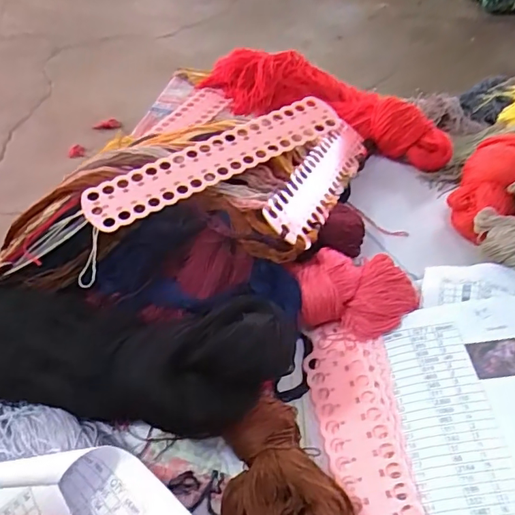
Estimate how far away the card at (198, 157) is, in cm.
52.9
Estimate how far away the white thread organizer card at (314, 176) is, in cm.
56.5
